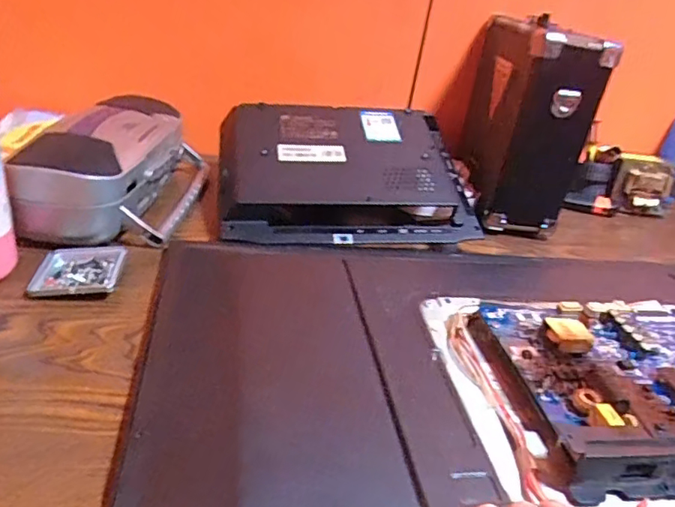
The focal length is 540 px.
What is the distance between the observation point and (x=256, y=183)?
0.614 metres

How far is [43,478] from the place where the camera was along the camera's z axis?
32.1 cm

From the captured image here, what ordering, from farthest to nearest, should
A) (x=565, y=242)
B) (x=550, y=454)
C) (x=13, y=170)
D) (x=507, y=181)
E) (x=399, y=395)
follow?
(x=507, y=181), (x=565, y=242), (x=13, y=170), (x=399, y=395), (x=550, y=454)

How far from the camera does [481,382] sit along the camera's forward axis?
39.1cm

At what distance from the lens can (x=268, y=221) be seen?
1.908 feet

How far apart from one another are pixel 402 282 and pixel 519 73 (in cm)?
32.2

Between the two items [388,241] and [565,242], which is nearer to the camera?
[388,241]

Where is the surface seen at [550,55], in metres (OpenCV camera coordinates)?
(0.227, -0.211, 0.577)

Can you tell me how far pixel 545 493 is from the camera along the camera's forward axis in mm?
320

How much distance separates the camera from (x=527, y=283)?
52.7cm

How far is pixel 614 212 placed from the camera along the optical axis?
2.665 ft

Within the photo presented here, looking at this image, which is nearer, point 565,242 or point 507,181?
point 565,242

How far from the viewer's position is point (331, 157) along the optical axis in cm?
64.1

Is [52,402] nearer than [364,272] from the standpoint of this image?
Yes

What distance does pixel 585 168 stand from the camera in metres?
0.820

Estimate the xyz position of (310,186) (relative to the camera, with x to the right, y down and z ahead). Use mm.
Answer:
(-31, -77, 619)

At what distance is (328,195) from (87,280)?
0.259 meters

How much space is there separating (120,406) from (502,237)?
50.1 centimetres

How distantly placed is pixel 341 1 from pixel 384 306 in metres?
0.579

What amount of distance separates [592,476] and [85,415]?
1.064 feet

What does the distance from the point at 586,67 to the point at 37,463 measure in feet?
2.089

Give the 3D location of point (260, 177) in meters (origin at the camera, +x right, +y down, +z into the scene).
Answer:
(-0.088, -0.087, 0.616)

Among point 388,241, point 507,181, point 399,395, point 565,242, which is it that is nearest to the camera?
point 399,395
